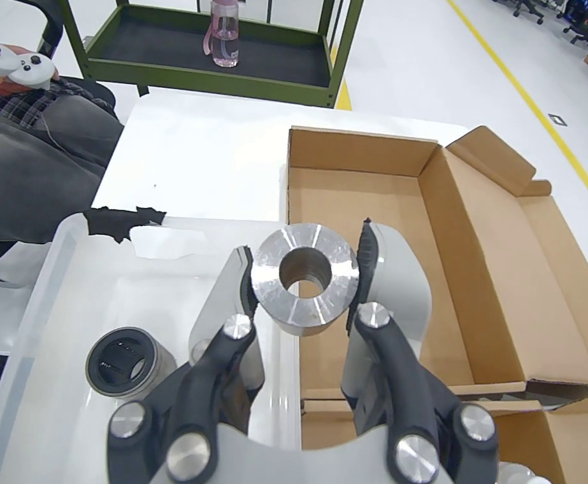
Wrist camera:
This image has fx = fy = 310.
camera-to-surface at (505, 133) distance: 164cm
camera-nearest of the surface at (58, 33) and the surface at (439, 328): The surface at (439, 328)
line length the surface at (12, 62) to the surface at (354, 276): 67cm
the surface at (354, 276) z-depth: 11cm
